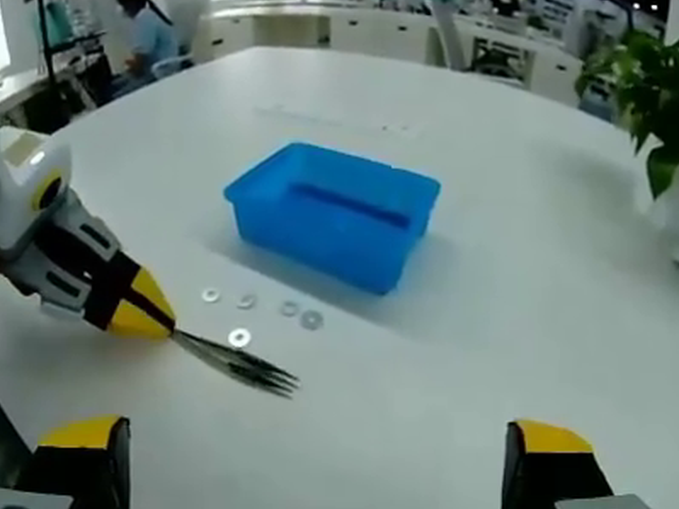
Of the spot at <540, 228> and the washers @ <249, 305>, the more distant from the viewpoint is the spot at <540, 228>.
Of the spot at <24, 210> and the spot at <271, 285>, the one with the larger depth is the spot at <271, 285>.
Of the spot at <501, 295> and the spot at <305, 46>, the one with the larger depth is the spot at <305, 46>.
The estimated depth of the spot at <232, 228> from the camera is 0.35 m.
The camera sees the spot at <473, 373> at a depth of 0.24 m.
